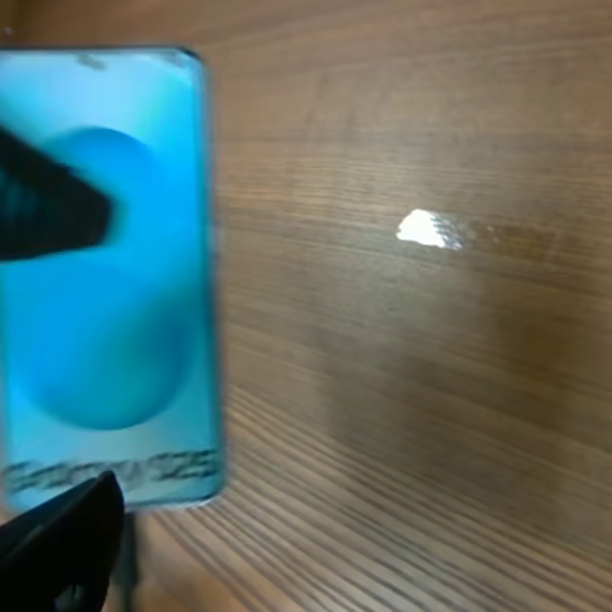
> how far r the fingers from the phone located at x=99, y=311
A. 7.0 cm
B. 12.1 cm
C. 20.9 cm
B. 12.1 cm
